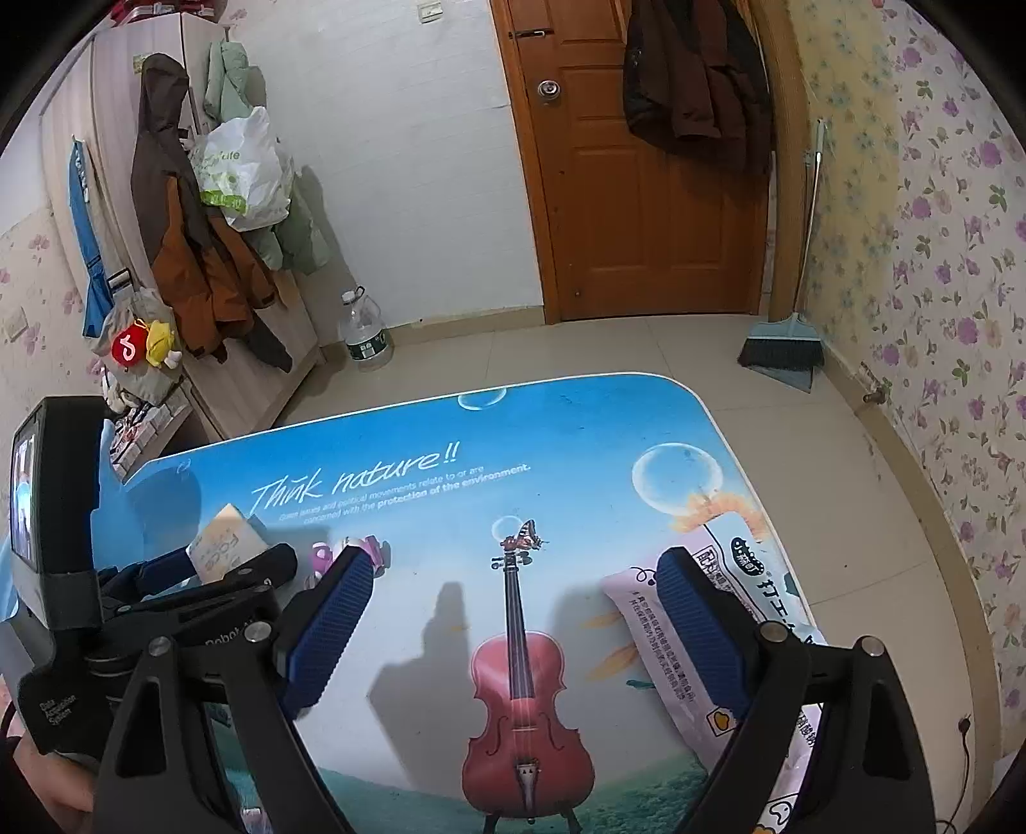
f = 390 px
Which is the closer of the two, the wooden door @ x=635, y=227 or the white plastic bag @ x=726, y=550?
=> the white plastic bag
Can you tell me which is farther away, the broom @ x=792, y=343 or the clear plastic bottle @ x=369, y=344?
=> the clear plastic bottle
